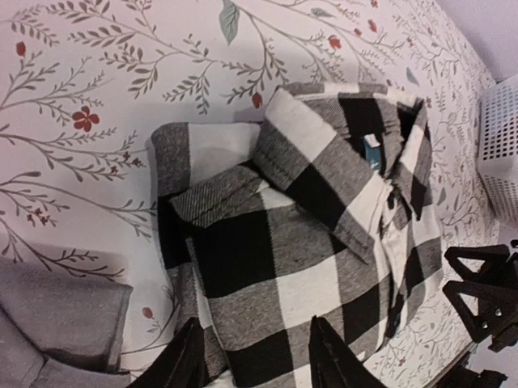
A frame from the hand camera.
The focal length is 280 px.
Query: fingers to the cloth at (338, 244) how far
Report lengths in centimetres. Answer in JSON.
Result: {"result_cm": 7.7}
